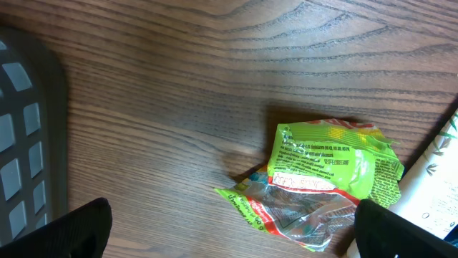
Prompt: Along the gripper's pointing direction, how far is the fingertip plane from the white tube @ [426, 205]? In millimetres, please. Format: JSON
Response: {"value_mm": 81}

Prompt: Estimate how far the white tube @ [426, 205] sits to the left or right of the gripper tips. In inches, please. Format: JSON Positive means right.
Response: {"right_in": 6.8}

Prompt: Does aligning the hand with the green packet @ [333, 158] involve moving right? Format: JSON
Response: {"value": true}

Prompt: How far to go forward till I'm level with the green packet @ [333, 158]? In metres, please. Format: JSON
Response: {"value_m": 0.063}

